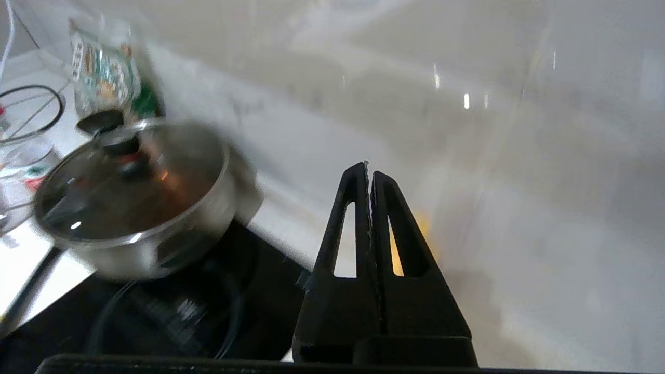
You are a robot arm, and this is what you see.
How far away from the viewer does the spot at pixel <527, 331> sit? (Unit: cm) No need to be exact. Return JSON. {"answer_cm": 39}
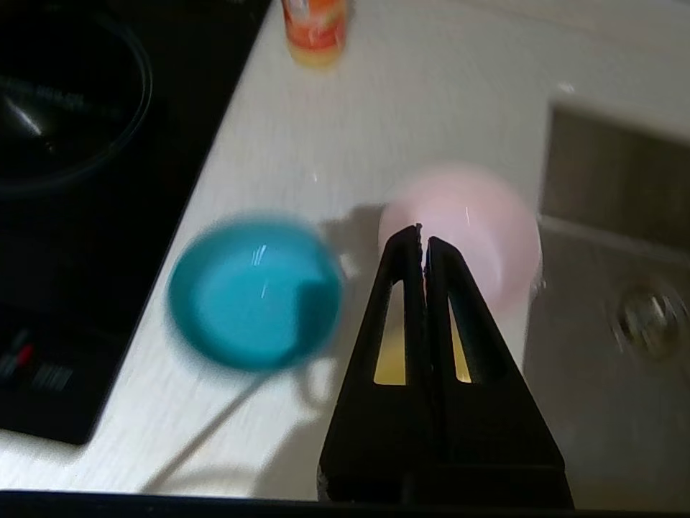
How far away from the viewer does the spot at pixel <606, 29> sit? (Unit: cm) No need to be exact. Return JSON. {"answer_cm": 47}
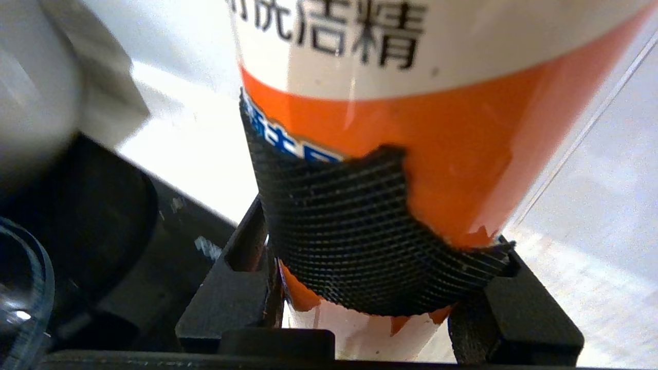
How far away from the viewer does the spot at pixel <543, 273> sit? (Unit: cm) No need to be exact. Return JSON. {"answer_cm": 21}
